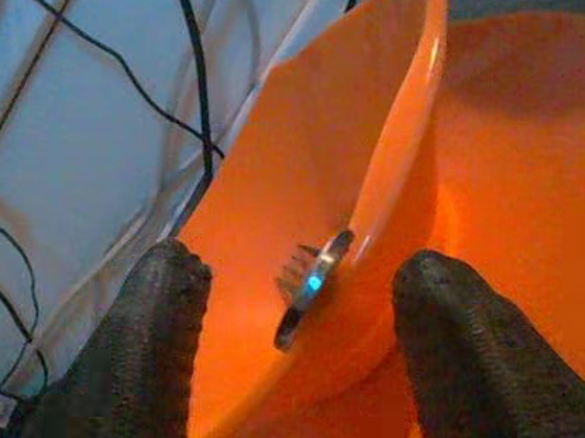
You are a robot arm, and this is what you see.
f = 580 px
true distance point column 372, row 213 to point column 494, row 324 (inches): 1.7
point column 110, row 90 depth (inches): 17.8
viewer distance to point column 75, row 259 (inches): 19.6
